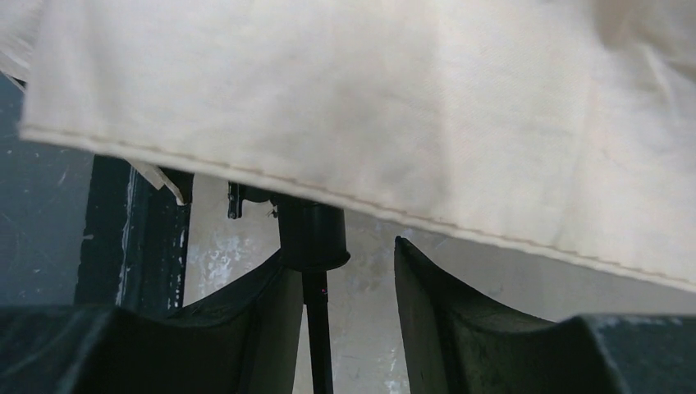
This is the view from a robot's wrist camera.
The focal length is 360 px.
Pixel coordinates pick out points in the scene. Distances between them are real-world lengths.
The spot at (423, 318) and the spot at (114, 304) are 0.398 metres apart.
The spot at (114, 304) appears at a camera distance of 0.376 metres.
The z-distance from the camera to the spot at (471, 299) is 0.088 metres.
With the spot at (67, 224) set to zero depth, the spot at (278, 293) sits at -0.290 metres.
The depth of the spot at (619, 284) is 0.373 metres.
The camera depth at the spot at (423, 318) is 0.098 metres.
